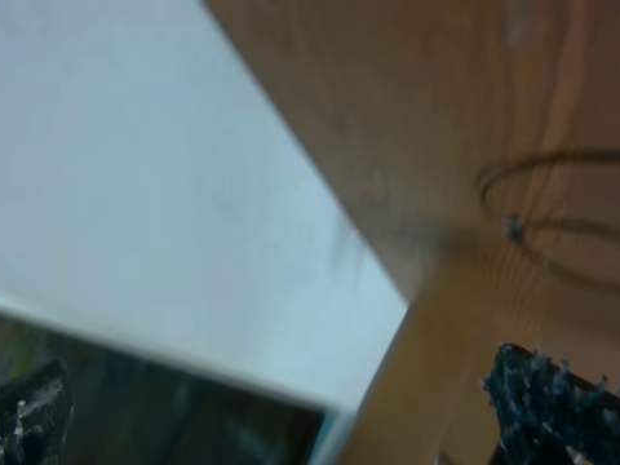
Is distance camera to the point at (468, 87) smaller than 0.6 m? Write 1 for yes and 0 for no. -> 1
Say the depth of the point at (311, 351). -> 90.4 cm.
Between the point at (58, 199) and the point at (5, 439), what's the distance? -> 37.4 cm.
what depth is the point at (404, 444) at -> 114.3 cm.
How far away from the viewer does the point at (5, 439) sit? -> 7.1 cm.
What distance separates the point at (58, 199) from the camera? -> 38.6 cm.
